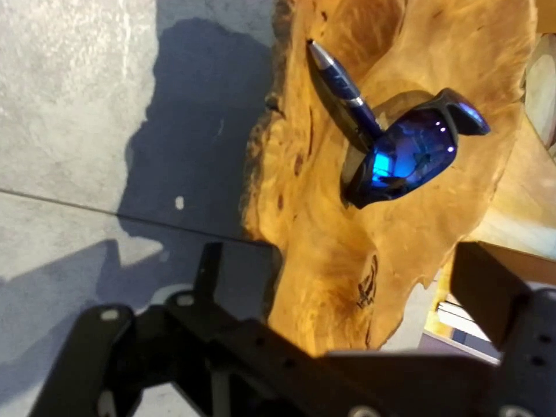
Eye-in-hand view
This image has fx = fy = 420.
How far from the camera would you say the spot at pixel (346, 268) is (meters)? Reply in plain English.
About 0.244 m from the camera.

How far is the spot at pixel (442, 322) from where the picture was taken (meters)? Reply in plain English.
2.672 m.

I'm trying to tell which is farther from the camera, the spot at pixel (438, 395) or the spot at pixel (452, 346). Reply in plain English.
The spot at pixel (452, 346) is the farther one.

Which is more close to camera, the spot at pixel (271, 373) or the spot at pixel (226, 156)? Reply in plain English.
Pretty sure it's the spot at pixel (271, 373).

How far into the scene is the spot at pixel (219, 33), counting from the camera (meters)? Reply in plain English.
0.186 m from the camera.

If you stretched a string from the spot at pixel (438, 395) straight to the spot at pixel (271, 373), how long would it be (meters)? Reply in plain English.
Close to 0.033 m.

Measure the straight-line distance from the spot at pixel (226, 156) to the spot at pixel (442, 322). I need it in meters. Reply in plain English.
Somewhere around 2.773 m.

